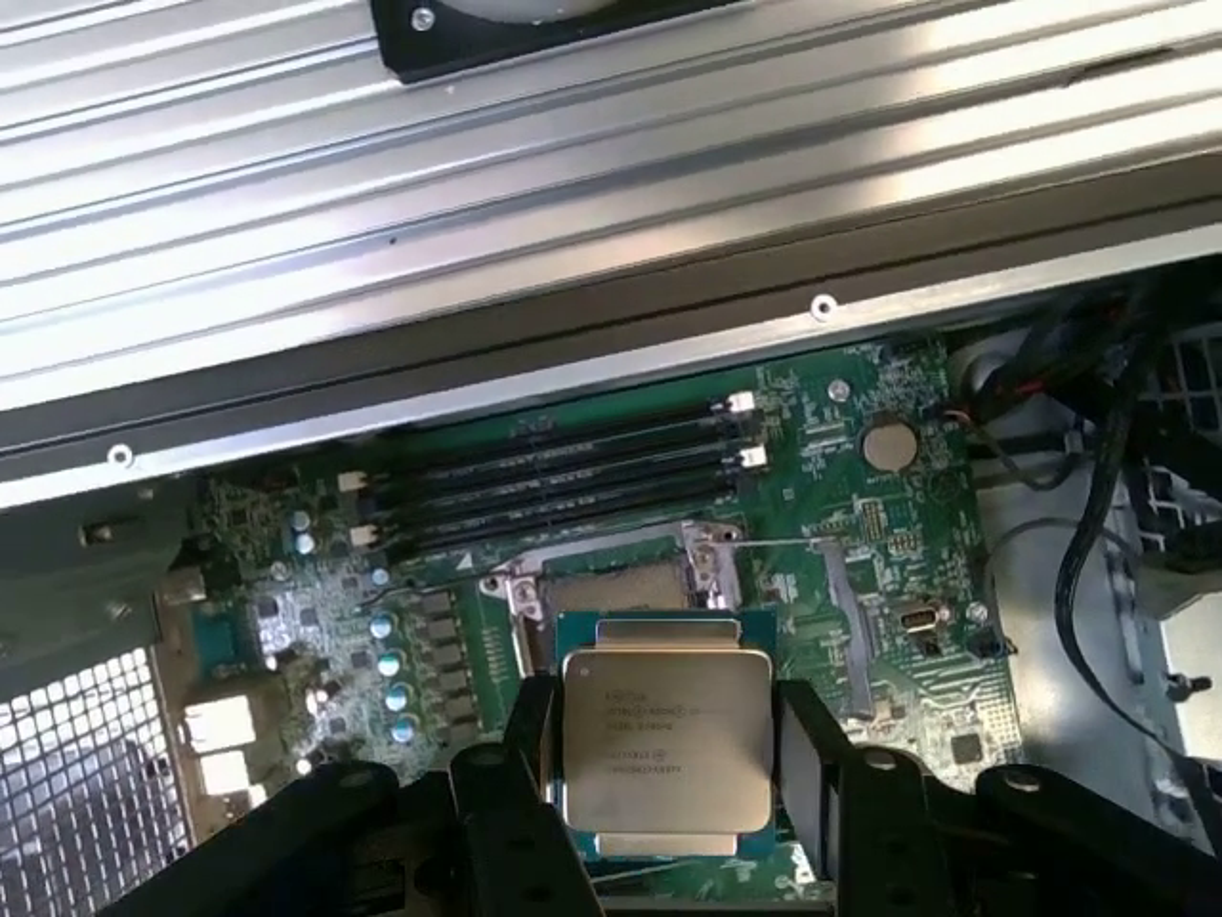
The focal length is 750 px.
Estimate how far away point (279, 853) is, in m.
0.08
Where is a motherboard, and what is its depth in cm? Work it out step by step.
Location: (388, 577)
Edges: (197, 699), (981, 553)
Span in pixels = √((981 - 197)² + (699 - 553)²) = 797 px
Actual span ≈ 30.4 cm
Distance = focal length × actual span / span in pixels = 750 × 30.4 / 797 = 28.6 cm
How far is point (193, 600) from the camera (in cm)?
27.8
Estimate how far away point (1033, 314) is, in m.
0.30
